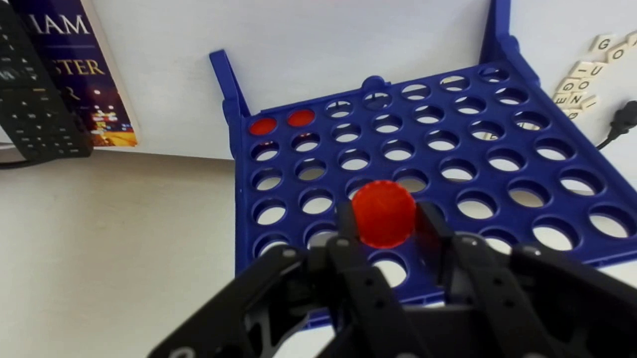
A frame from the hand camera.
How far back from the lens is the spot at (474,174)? The depth is 25.5cm.
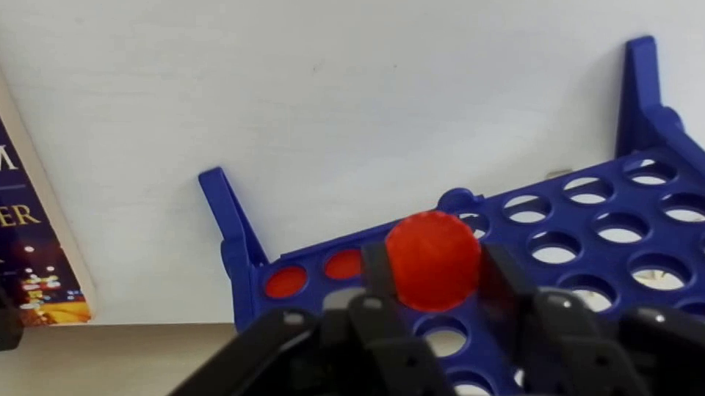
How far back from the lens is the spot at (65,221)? The depth is 32.1cm.
